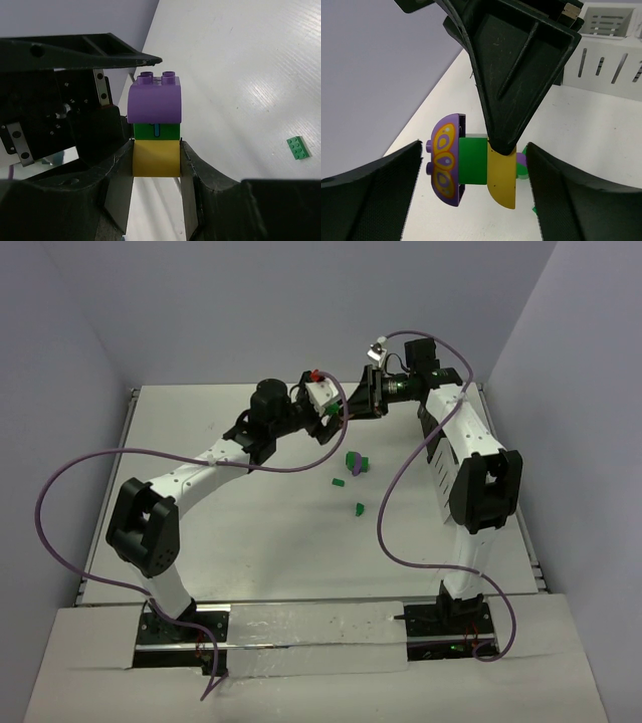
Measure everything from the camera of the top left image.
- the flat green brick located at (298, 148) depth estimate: 11in.
